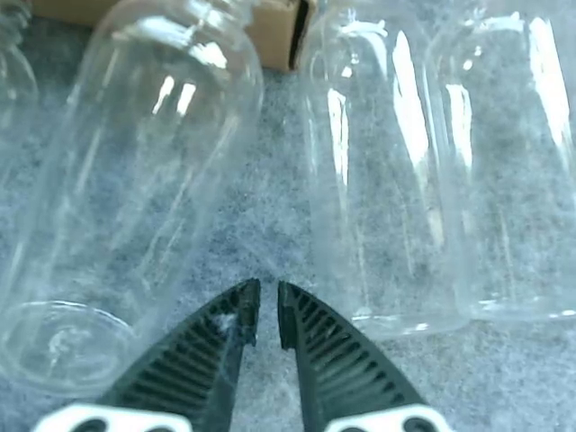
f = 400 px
Prompt: Judging from the image, how far is the surface at (192, 301) from the surface at (406, 153)?
Response: 8.9 centimeters

Prompt: What is the true 3D distance from the surface at (553, 205) to the surface at (13, 328)?
Response: 18.5 centimeters

Prompt: Give the 3D distance separating the surface at (121, 97) and the surface at (196, 135).
Response: 2.8 centimeters

Prompt: the camera and the surface at (35, 140) less than 30 centimeters apart? True or false?
Response: true

Prompt: How far is the surface at (553, 205) from where the picture was taken?
Response: 14.5 centimeters

Prompt: The surface at (406, 153) — depth?
Response: 14.4 centimeters

